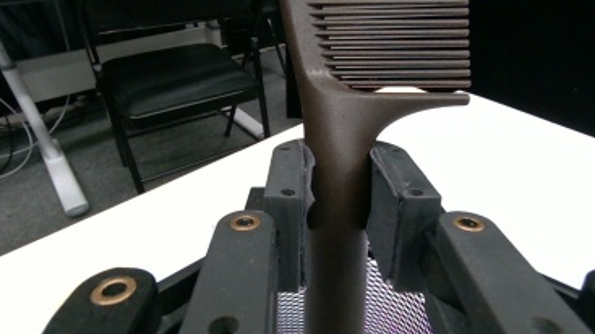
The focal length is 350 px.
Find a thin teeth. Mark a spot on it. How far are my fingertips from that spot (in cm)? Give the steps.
Where the fingertips would meet: pixel (343, 193), depth ≈ 11.4 cm
Thin teeth: pixel (389, 21), depth ≈ 10.0 cm
Forward = object depth - fingertip depth = 10.0 - 11.4 = -1.4 cm
Right of the fingertips ≈ 1.2 cm
Down from the fingertips ≈ -5.0 cm
Straight-line distance = sqrt(forward^2 + right^2 + down^2) = sqrt((-1.4)^2 + 1.2^2 + (-5.0)^2) = 5.3 cm
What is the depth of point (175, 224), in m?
0.312
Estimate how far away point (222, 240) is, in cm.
6.8
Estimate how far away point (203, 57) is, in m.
1.163
